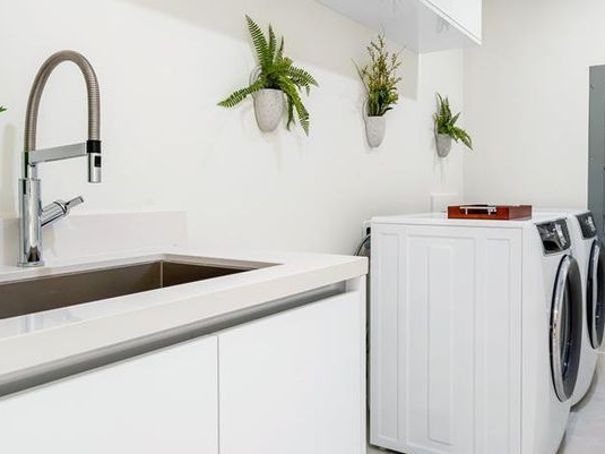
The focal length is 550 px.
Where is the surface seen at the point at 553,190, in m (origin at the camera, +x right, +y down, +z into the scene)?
(1.63, -0.23, 3.38)

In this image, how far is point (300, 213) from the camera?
2.17 m

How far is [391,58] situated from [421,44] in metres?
0.23

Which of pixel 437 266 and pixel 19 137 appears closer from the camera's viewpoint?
pixel 19 137

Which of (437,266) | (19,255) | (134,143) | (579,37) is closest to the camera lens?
(19,255)

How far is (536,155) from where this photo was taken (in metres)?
3.43

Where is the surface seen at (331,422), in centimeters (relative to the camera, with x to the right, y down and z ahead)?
(7, 43, 122)

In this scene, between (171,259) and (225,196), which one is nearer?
(171,259)

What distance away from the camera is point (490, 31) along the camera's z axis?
11.7 ft

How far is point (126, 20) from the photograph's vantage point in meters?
1.53

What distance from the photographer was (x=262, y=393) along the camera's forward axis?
1.03 metres

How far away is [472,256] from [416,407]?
0.67m

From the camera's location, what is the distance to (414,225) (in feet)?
7.13

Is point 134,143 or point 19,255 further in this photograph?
point 134,143

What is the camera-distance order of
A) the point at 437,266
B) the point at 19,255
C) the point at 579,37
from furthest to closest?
1. the point at 579,37
2. the point at 437,266
3. the point at 19,255

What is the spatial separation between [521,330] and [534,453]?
45cm

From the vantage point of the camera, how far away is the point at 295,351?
1.11 m

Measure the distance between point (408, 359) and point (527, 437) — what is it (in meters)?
0.52

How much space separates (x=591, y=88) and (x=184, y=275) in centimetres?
290

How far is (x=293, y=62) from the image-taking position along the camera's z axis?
208 centimetres

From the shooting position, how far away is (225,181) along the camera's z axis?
6.05 ft

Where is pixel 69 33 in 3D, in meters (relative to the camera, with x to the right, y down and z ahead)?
(-0.58, -0.49, 1.41)

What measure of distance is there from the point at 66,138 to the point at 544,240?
5.28 ft
